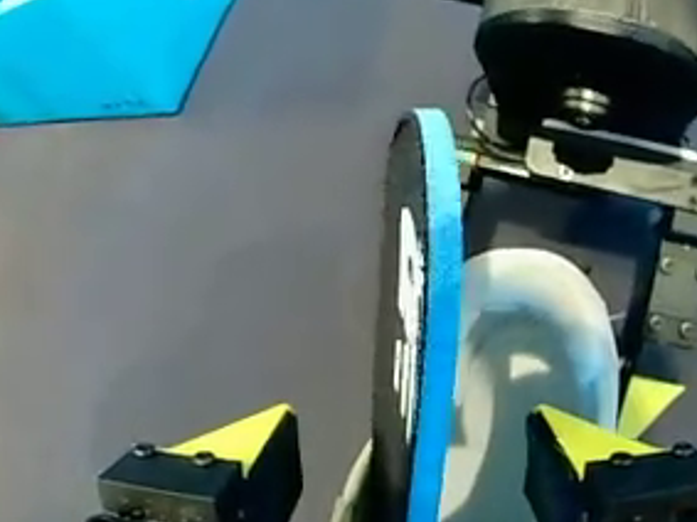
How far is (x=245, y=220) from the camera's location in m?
0.304

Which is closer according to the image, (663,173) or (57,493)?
(663,173)

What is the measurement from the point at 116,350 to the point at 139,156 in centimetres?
14.2

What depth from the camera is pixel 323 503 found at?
9.23 inches

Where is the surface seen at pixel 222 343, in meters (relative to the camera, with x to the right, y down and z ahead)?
(-0.070, 0.046, 0.282)

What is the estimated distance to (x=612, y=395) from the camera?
12.4 cm

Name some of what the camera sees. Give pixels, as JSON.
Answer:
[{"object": "insole", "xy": [417, 326]}]

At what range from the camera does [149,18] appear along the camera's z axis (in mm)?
311

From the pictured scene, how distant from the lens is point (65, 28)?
271 mm

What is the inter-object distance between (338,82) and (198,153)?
106mm

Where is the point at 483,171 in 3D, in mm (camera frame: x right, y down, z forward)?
(49, -33, 184)

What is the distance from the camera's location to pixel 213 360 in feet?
0.919

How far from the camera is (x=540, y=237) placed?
0.792 feet

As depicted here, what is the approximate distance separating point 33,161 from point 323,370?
13.79 inches

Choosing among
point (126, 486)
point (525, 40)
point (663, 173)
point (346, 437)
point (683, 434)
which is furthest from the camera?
point (346, 437)

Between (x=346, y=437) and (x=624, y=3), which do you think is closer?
(x=624, y=3)

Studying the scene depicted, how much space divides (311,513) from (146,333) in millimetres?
146

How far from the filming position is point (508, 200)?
0.253 m
